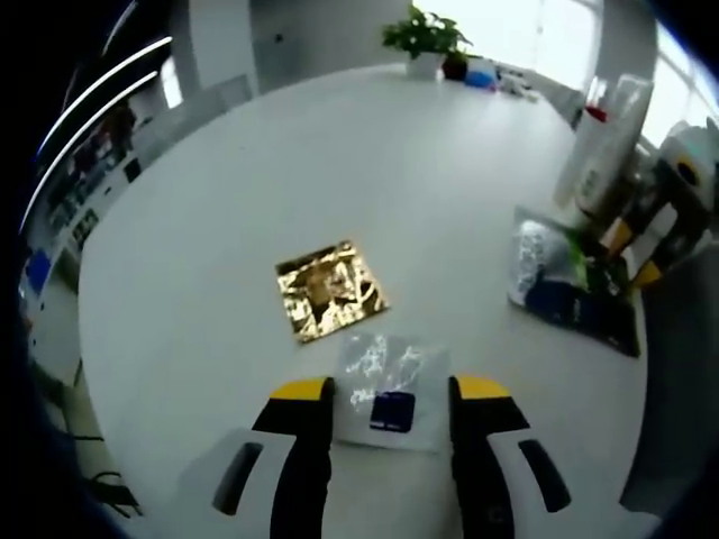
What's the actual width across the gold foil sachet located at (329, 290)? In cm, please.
My estimate is 6.3 centimetres.
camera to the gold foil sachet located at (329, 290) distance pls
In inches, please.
It's roughly 6.1 inches from the lens.
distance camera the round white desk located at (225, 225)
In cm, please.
Roughly 20.0 centimetres from the viewpoint.
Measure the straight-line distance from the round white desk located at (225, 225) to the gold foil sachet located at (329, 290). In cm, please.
The distance is about 14.5 centimetres.
